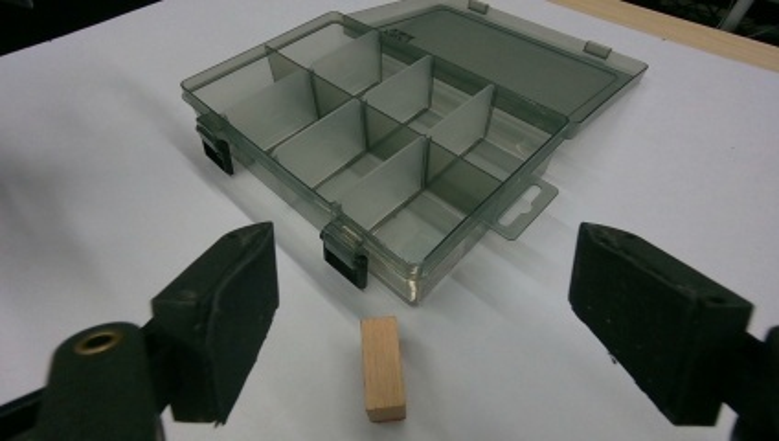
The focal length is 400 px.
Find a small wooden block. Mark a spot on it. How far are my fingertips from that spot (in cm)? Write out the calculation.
Where the fingertips would meet: pixel (420, 243), depth ~ 11.2 cm
Small wooden block: pixel (383, 366), depth ~ 15.3 cm
Forward = object depth - fingertip depth = 15.3 - 11.2 = 4.1 cm
Right of the fingertips ~ -1.1 cm
Down from the fingertips ~ 5.0 cm
Total distance = sqrt(forward**2 + right**2 + down**2) = sqrt(4.1**2 + (-1.1)**2 + 5.0**2) = 6.6 cm
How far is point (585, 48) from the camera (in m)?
0.321
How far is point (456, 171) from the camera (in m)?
0.209
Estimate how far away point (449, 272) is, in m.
0.206
